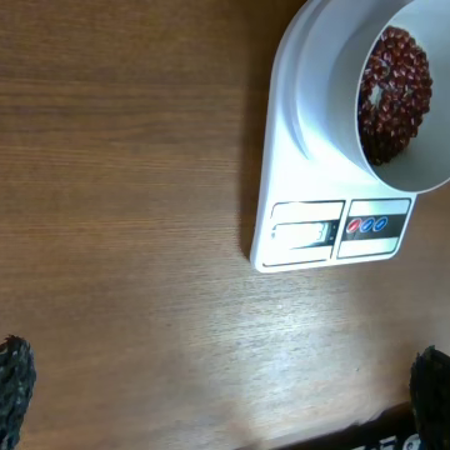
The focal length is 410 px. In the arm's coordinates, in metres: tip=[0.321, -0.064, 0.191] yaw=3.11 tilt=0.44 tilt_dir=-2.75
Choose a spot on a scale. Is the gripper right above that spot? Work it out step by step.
Scale: at (333, 214)
Where the gripper would land: (110, 196)
Offset right in the picture: about 0.171 m
Offset up in the picture: about -0.023 m
Picture right, in the arm's axes = (cos(yaw), sin(yaw)) = (cos(3.11), sin(3.11)) = (-1.000, 0.032)
Picture up, in the arm's axes = (-sin(yaw), cos(yaw)) = (-0.032, -1.000)
Move = offset right * picture right + offset up * picture up = 0.171 * (-1.000, 0.032) + (-0.023) * (-0.032, -1.000) = (-0.170, 0.028) m
Target = tip + move = (0.321, -0.064) + (-0.170, 0.028) = (0.151, -0.036) m
Distance to move = sqrt((-0.170)^2 + 0.028^2) = 0.172 m
Lined up (within 0.02 m)? 0.172 >= 0.02, so no
